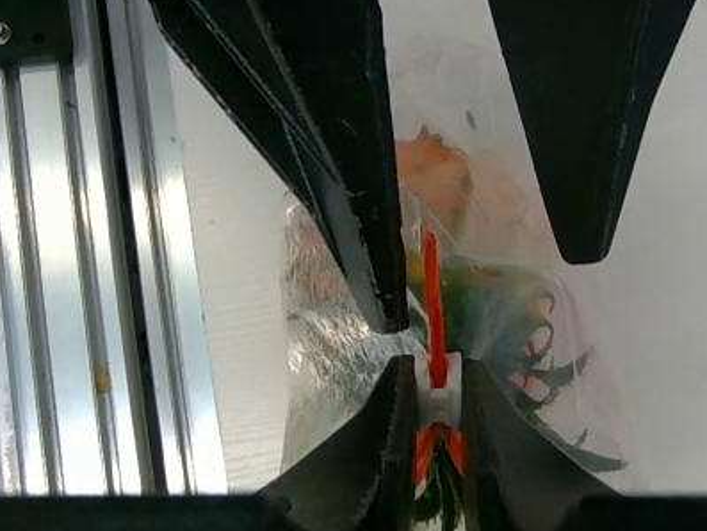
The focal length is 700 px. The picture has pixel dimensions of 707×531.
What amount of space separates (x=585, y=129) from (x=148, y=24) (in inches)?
14.35

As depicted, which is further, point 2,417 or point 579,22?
point 2,417

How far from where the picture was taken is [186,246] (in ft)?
1.369

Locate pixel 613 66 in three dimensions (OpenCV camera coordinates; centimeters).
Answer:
(4.7, -3.6, 12.3)

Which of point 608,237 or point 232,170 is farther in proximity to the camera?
point 232,170

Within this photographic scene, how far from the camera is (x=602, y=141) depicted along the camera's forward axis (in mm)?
132

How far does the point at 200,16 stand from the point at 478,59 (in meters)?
0.327

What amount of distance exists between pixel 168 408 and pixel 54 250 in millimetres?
110

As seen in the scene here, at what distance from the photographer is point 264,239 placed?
0.418m

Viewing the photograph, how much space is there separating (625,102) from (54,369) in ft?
1.196

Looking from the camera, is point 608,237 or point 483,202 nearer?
point 608,237

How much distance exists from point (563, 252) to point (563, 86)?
0.038m

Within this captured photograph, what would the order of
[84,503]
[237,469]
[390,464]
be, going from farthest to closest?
1. [237,469]
2. [390,464]
3. [84,503]

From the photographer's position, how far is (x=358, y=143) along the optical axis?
111 mm

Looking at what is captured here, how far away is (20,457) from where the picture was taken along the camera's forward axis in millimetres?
399

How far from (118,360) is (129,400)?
0.074 feet

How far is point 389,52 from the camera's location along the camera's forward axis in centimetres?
43.5

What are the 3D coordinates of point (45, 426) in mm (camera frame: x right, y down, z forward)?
(-167, 88, 402)

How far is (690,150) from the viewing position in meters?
0.429

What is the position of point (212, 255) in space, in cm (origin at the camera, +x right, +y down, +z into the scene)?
(-8.0, -0.5, 41.7)

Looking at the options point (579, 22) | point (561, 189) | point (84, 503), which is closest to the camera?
point (84, 503)

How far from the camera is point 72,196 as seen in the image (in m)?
0.421

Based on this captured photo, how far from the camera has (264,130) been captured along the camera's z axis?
143 mm
